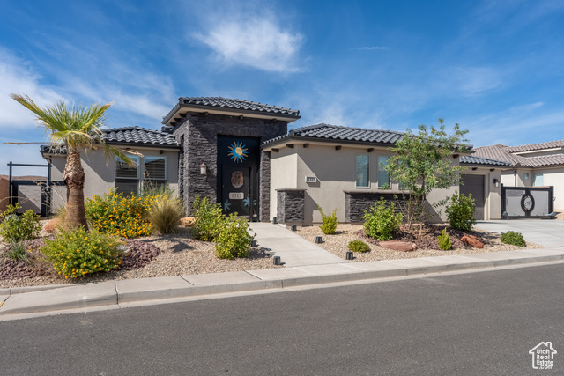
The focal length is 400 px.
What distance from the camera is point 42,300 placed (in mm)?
6480

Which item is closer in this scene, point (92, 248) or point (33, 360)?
point (33, 360)

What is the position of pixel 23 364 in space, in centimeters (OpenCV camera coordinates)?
(-277, 188, 426)

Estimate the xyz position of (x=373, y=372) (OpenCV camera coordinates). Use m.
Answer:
(0.93, 1.88, 4.05)

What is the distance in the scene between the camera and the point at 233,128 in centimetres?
1580

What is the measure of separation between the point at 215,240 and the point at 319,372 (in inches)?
267

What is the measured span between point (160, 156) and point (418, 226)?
33.8 feet

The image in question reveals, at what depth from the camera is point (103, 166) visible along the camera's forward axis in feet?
50.4

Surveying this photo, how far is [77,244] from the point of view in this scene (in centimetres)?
782

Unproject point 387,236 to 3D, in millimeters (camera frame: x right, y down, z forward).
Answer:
(3249, 1495, 12281)

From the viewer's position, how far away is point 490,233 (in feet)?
48.7

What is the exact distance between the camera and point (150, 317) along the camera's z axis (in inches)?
234

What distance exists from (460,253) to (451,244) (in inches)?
24.7

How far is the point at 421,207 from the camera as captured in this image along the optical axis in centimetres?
1353

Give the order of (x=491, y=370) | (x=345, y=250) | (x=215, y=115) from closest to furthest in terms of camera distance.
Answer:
(x=491, y=370)
(x=345, y=250)
(x=215, y=115)

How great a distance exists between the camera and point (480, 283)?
8398mm

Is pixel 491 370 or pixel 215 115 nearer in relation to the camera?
pixel 491 370

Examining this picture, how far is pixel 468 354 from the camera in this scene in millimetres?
4520

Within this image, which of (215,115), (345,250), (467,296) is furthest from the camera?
(215,115)

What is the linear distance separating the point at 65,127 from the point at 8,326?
502cm

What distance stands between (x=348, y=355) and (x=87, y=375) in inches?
108

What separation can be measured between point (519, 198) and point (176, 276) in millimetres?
20308

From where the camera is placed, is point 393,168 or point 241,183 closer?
point 393,168
